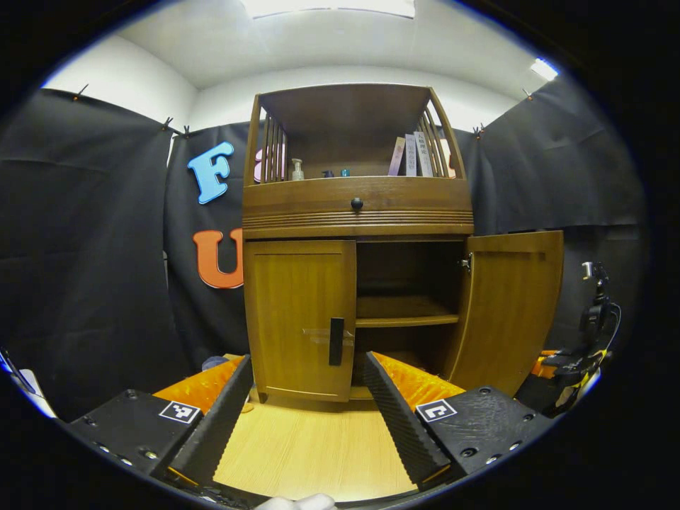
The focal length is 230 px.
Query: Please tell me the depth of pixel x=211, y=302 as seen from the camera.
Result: About 88.8cm
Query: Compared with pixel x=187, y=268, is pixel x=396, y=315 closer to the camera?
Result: Yes
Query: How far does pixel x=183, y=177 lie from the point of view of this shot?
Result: About 86.6cm
